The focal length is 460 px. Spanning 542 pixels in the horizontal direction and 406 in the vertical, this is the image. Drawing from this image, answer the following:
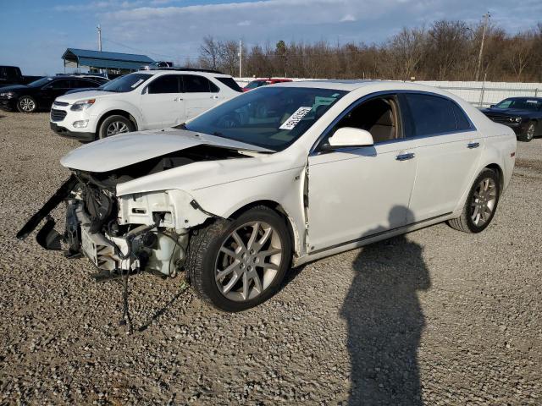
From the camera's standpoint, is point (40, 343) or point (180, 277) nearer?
point (40, 343)

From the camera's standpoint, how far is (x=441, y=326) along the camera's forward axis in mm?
3395

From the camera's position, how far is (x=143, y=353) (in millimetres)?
2951

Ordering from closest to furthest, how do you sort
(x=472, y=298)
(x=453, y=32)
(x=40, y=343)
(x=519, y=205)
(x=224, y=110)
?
(x=40, y=343)
(x=472, y=298)
(x=224, y=110)
(x=519, y=205)
(x=453, y=32)

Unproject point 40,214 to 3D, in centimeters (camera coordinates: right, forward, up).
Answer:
(-181, 359, -9)

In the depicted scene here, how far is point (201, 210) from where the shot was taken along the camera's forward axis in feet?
10.1

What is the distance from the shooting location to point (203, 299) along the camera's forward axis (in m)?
3.27

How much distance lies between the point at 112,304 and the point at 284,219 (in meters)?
1.48

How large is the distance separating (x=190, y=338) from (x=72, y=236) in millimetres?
1237

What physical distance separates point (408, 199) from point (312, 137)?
4.19 ft

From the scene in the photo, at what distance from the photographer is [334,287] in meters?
3.92

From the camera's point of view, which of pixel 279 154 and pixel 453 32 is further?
pixel 453 32

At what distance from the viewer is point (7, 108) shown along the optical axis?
1842 centimetres

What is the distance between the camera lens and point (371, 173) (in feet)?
12.7

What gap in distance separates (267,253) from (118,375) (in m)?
1.32

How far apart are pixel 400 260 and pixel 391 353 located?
5.36 ft

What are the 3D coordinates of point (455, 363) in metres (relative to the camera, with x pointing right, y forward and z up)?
(1.19, 2.97, -1.04)

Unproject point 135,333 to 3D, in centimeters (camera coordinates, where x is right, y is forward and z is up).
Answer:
(-94, 317, -91)

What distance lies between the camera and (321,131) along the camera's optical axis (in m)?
3.63

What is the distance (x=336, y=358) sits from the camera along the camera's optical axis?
9.78 ft

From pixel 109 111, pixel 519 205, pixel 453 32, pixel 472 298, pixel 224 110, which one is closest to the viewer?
pixel 472 298

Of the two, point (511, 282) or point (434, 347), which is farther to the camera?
point (511, 282)

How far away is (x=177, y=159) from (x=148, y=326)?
126cm
